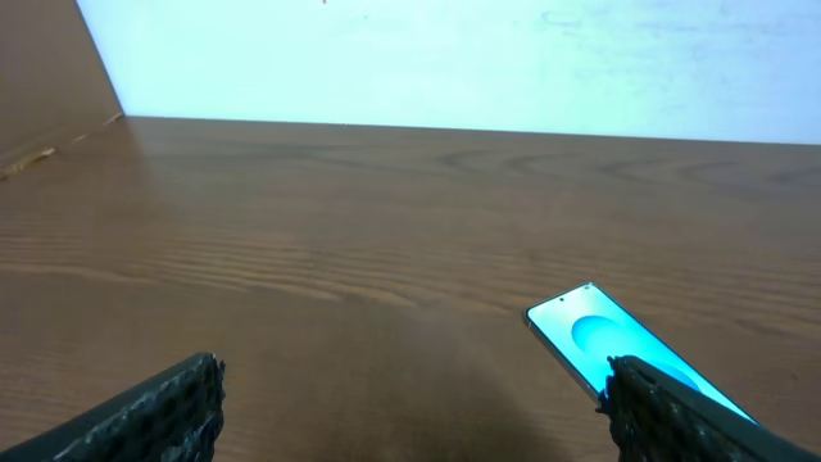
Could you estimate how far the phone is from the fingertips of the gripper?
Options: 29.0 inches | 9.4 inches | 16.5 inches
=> 9.4 inches
